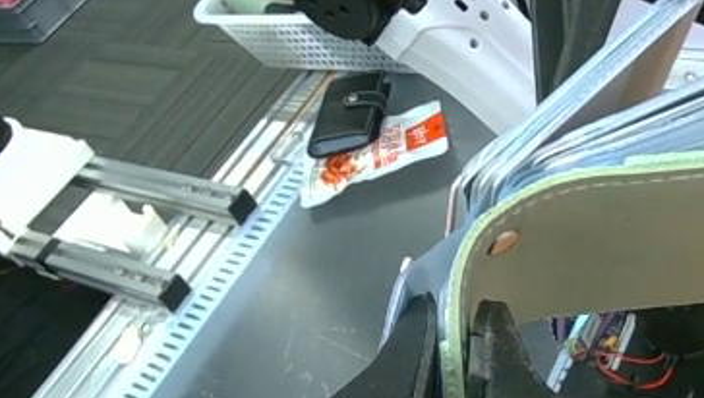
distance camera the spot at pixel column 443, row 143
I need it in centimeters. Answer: 81.0 cm
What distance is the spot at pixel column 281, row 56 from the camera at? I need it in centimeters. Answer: 100.1 cm
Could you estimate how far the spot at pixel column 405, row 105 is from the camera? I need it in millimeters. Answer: 881 mm
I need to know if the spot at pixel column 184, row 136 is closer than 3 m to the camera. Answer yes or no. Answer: yes
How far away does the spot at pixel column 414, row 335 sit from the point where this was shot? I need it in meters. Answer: 0.120 m
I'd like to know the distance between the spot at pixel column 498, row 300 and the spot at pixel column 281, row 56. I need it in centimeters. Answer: 87.8 cm
